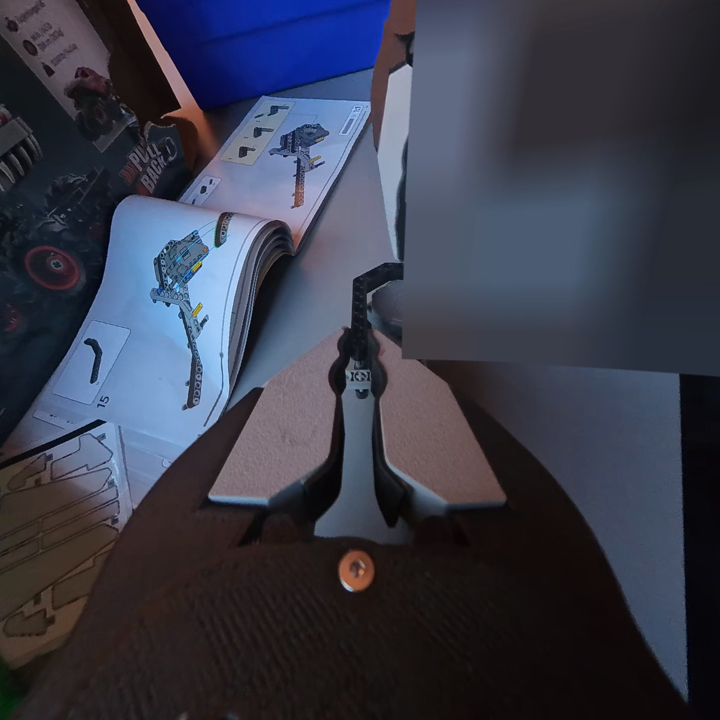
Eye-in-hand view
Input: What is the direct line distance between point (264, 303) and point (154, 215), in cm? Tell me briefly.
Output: Straight-line distance, point (264, 303) to point (154, 215): 9.4 centimetres.
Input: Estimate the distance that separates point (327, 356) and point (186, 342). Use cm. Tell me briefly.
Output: The 3D distance between point (327, 356) and point (186, 342) comes to 13.3 centimetres.
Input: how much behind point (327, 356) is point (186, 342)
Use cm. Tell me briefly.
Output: Depth-wise, point (186, 342) exceeds point (327, 356) by 8.6 centimetres.
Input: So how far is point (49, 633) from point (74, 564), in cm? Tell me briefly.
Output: Point (74, 564) lies at a distance from point (49, 633) of about 2.8 centimetres.
